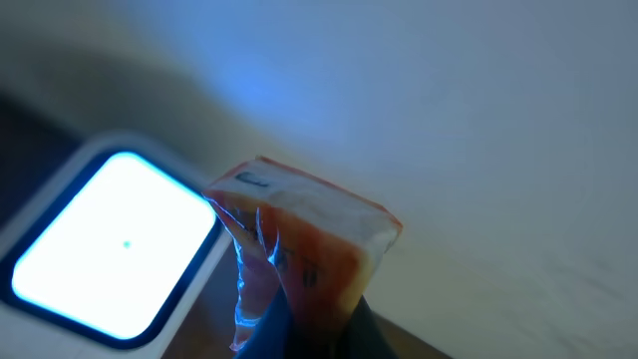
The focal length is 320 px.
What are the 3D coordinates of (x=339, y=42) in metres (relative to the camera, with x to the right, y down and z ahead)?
(0.011, -0.065, 0.154)

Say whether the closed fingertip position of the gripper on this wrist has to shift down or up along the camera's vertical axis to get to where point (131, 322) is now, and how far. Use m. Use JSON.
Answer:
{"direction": "down", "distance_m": 0.035}

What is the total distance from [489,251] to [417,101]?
14.2 centimetres

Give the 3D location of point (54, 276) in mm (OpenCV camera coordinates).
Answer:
(-115, 43, 141)

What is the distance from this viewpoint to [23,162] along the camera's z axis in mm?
208

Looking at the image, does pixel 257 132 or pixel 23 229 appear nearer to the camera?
pixel 23 229

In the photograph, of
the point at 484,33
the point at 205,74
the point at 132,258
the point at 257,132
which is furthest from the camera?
the point at 257,132

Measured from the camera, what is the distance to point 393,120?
6.99 inches

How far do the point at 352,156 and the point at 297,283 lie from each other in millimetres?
130

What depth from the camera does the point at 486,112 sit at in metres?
0.16

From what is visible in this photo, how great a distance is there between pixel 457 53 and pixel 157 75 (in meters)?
0.16

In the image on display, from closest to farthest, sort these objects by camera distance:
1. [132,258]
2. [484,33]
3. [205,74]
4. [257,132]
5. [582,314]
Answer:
1. [484,33]
2. [132,258]
3. [205,74]
4. [257,132]
5. [582,314]

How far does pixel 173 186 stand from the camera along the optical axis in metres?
0.18

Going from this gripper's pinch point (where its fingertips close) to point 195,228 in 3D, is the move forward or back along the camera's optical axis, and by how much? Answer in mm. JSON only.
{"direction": "forward", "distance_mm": 87}

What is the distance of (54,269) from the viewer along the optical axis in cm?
14.1

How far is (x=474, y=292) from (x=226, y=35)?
0.28 metres

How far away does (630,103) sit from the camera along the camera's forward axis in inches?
5.75

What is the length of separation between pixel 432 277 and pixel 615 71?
0.20m

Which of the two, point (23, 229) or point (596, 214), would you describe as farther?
point (596, 214)

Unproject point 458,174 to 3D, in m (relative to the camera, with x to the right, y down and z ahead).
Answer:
(0.086, -0.003, 0.195)

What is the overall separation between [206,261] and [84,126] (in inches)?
5.56

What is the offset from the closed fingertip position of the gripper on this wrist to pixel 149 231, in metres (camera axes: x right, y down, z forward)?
(-0.086, -0.007, 0.071)

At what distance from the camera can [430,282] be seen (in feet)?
0.94

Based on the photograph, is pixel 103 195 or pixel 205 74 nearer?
pixel 103 195

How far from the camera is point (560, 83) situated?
5.75 inches

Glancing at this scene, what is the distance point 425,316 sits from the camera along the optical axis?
33.2 cm

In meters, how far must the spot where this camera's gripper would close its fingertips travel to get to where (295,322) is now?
0.02
